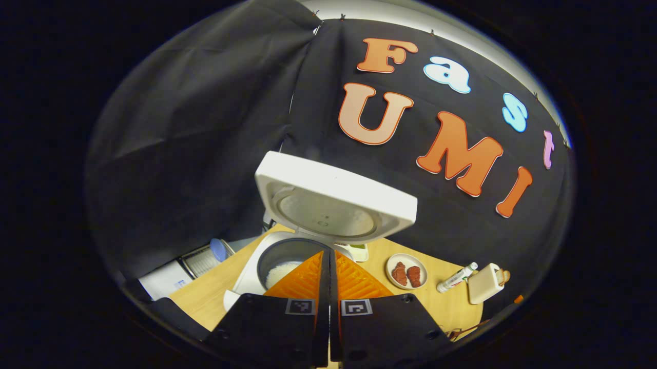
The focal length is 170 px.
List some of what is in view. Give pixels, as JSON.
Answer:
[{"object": "white rice cooker", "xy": [256, 271]}]

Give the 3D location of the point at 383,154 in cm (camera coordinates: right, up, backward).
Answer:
(24.8, 17.1, -69.8)

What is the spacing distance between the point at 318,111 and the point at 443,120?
62.6 centimetres

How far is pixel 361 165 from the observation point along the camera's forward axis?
0.773m

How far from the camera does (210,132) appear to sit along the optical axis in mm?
476

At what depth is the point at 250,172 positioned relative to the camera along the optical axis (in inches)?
32.38

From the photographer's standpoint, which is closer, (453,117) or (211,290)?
(211,290)

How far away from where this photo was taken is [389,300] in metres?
0.063

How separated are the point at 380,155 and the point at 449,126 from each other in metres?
0.358

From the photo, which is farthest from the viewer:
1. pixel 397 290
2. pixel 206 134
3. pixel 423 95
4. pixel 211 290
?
pixel 423 95

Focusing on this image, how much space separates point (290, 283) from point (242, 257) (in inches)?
17.96

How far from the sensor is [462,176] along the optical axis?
0.534 m

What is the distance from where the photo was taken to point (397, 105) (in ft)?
1.940

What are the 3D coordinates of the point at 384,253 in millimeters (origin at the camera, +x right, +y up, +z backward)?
(231, -309, -593)

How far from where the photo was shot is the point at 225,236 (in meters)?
0.944

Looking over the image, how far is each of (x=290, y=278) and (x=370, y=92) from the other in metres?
0.818

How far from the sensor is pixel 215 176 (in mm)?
613

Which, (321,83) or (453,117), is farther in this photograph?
(321,83)
